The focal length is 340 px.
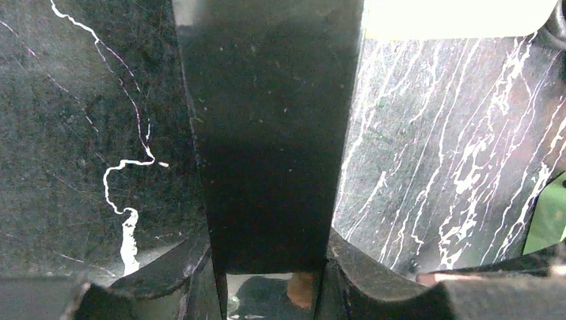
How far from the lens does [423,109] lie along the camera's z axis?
0.623 feet

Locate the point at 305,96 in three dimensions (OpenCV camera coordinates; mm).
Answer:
(4, -12, 64)

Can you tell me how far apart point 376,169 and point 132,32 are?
0.137 m

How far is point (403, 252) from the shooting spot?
0.804 ft

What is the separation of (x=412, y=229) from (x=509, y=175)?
0.362 ft

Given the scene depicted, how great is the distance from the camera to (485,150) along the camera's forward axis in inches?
9.60

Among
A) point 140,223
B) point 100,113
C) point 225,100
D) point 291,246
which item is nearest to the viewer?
point 225,100

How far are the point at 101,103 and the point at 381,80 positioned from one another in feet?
0.399

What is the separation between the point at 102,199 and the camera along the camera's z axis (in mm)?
120

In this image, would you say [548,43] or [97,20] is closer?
[97,20]

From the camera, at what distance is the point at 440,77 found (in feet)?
0.611

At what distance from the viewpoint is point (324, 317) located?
0.094 metres

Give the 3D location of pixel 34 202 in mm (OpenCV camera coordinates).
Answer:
(-82, 14, 109)

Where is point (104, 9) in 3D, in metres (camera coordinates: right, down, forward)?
(-0.052, -0.044, 0.099)

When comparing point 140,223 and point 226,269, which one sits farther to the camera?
point 140,223

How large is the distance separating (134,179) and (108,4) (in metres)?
0.058

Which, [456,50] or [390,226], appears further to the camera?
[390,226]

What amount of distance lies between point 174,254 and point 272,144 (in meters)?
0.045

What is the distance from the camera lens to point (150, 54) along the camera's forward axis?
110 mm

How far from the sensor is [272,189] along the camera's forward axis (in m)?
0.077

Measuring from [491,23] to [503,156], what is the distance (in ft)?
0.719

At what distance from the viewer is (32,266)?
0.117 meters

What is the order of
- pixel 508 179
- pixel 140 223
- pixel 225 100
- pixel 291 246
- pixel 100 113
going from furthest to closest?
pixel 508 179, pixel 140 223, pixel 100 113, pixel 291 246, pixel 225 100
